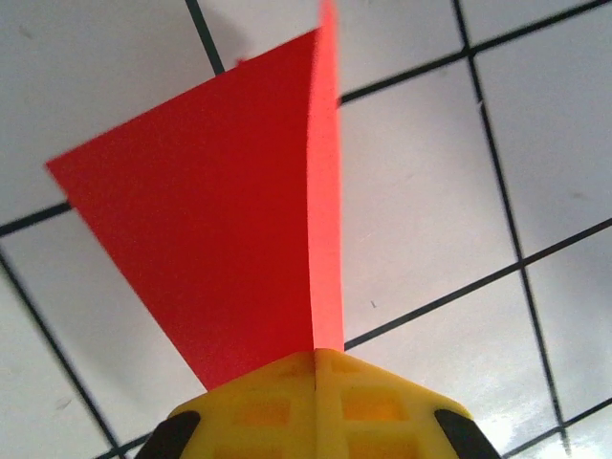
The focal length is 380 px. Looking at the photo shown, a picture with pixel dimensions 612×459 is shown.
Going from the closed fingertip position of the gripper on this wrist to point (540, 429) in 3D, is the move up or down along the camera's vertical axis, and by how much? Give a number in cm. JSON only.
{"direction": "down", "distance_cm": 7.1}

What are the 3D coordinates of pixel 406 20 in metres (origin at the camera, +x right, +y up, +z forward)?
(0.040, 0.085, 0.150)

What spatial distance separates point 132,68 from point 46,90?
3.0cm

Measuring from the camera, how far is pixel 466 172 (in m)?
0.166

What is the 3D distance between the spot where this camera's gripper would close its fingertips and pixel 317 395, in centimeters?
2.5

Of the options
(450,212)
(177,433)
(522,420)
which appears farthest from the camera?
(522,420)

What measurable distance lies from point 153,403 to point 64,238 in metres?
0.076

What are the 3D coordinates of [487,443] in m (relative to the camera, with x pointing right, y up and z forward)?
(0.026, -0.031, 0.055)

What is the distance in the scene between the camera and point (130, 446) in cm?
15.8

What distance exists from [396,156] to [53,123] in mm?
130

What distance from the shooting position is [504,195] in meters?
0.172

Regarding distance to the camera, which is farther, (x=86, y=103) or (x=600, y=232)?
(x=600, y=232)

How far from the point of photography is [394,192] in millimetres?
161

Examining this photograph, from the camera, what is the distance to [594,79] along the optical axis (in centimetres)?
17.1

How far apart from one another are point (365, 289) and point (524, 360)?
0.320 feet

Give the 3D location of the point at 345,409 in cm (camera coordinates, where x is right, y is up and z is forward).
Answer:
(0.7, -3.2, 6.9)

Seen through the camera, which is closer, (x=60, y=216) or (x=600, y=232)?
(x=60, y=216)

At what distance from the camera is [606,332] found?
7.81 inches

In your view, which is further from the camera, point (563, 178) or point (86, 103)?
point (563, 178)

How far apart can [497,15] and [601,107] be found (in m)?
0.068

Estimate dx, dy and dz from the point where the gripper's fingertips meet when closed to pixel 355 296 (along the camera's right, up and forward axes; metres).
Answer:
(0.020, 0.007, 0.073)

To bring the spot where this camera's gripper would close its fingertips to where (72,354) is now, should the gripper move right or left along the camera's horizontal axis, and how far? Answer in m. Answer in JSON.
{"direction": "left", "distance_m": 0.094}

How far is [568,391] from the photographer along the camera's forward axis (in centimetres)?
20.0

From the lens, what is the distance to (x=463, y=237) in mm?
172

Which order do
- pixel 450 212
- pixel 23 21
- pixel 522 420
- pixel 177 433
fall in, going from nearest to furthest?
pixel 177 433
pixel 23 21
pixel 450 212
pixel 522 420

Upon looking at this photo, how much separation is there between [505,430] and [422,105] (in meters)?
0.171

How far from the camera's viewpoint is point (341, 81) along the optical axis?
0.149 meters
